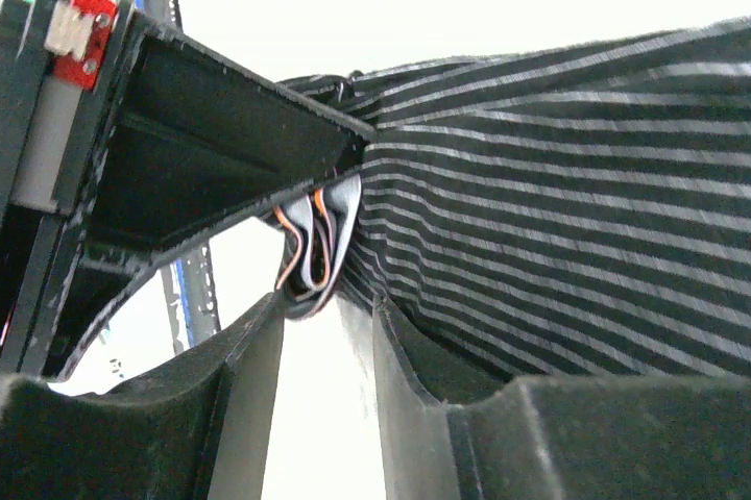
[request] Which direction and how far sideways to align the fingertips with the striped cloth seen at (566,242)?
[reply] right 2.0 inches
